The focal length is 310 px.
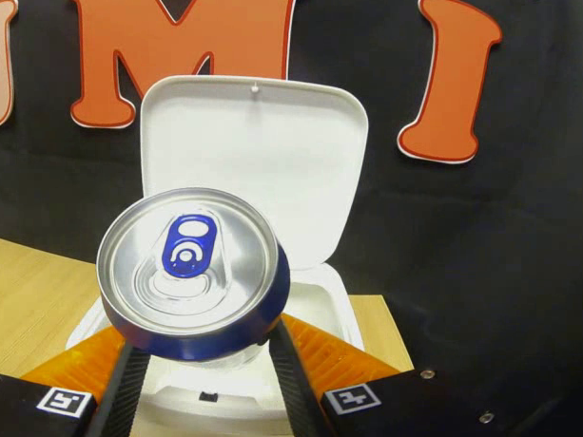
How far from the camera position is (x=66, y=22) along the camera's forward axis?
247 millimetres

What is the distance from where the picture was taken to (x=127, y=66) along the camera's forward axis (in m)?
0.304

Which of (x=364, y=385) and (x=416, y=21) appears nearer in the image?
(x=364, y=385)

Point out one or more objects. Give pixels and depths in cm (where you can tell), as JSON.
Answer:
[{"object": "lid", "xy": [256, 161], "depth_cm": 23.9}, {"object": "open bin", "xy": [216, 399]}, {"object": "can", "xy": [190, 274], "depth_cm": 9.4}]

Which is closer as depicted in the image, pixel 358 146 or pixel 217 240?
pixel 217 240

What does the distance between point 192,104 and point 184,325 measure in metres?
0.187

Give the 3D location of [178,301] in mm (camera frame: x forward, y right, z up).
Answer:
(90, -35, -31)

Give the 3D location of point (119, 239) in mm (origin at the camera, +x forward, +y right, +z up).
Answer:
(94, -59, -10)

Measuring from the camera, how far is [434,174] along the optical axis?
44.5cm

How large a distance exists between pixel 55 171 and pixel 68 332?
0.326 metres

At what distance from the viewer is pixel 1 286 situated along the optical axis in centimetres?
39.2

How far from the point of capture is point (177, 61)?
12.18 inches

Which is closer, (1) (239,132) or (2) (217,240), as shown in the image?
(2) (217,240)

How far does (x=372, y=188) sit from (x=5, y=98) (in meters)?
0.635

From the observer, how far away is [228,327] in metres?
0.090

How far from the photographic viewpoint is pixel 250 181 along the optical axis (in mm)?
248

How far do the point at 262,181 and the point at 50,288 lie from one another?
52.2 centimetres

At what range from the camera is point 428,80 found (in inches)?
13.88
